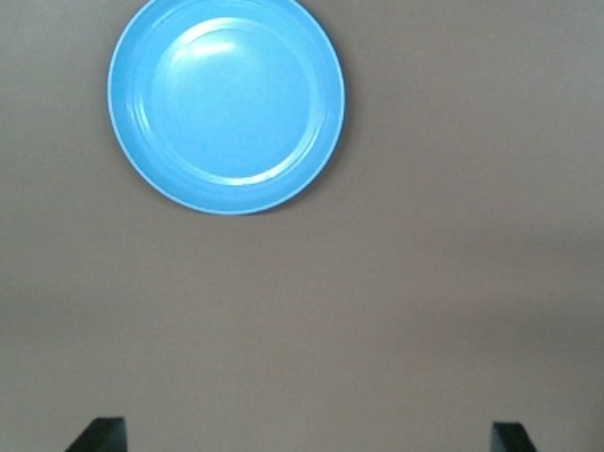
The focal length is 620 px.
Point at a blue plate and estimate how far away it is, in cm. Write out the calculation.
Position in the image: (226, 85)
Edges: (109, 95), (344, 95)
Size in the image = 344 − 109 = 235 px
Actual size ≈ 19.9 cm
Distance = focal length × actual size ÷ size in the image = 620 × 19.9 ÷ 235 = 52.5 cm
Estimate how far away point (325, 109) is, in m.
0.54
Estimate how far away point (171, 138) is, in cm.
54.2
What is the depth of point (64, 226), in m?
0.56
